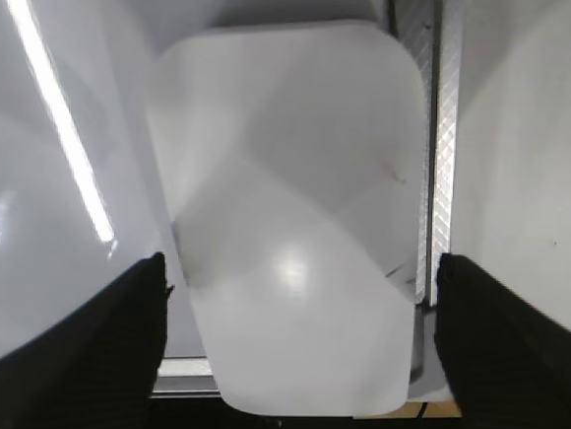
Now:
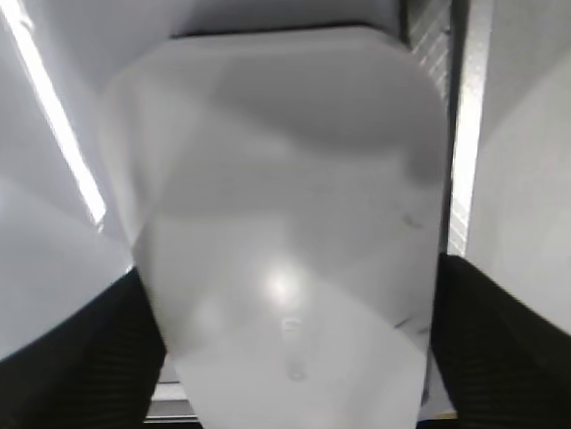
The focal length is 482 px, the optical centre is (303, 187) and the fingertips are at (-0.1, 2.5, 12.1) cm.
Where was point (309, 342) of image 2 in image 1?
[312, 289]
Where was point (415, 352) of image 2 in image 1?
[404, 301]
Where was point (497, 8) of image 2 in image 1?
[468, 3]
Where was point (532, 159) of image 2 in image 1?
[506, 142]
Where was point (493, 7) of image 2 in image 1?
[464, 3]
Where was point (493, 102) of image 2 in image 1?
[469, 88]
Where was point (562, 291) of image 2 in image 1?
[545, 274]
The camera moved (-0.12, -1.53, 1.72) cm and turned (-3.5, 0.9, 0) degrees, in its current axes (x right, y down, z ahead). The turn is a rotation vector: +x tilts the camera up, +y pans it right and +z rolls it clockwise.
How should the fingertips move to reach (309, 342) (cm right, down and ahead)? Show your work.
Match in image 1: (312, 289)
Lens distortion: small
Without the rotation = (312, 289) rotated by (3.5, -0.9, 0) degrees = (304, 259)
Parallax in y = 259 - 342 = -83 px
Pixels from centre = 259 - 187 = 72 px
Depth = (focal length * move down - pixels from centre * move ahead) / parallax = (482 * (-1.53) - 72 * 1.72) / (-83) = (-737.46 - 123.84) / (-83) = -861.3 / (-83) = 10.4 cm
Right of the camera = (x - centre x) * depth / focal length = (309 - 303) * 10.4 / 482 = 0.1 cm
Down from the camera = (y - centre y) * depth / focal length = (342 - 187) * 10.4 / 482 = 3.3 cm
Offset = (right, down, depth) - fingertips = (0.1, 3.3, 10.4) - (-0.1, 2.5, 12.1) = (0.2, 0.8, -1.7) cm
Between the fingers? yes
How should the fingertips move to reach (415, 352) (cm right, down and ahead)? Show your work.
Match in image 1: (404, 301)
Lens distortion: small
Without the rotation = (404, 301) rotated by (3.5, -0.9, 0) degrees = (395, 270)
Parallax in y = 270 - 352 = -82 px
Pixels from centre = 270 - 187 = 83 px
Depth = (focal length * move down - pixels from centre * move ahead) / parallax = (482 * (-1.53) - 83 * 1.72) / (-82) = (-737.46 - 142.76) / (-82) = -880.22 / (-82) = 10.7 cm
Right of the camera = (x - centre x) * depth / focal length = (415 - 303) * 10.7 / 482 = 2.5 cm
Down from the camera = (y - centre y) * depth / focal length = (352 - 187) * 10.7 / 482 = 3.7 cm
Offset = (right, down, depth) - fingertips = (2.5, 3.7, 10.7) - (-0.1, 2.5, 12.1) = (2.6, 1.2, -1.4) cm
Between the fingers? maybe
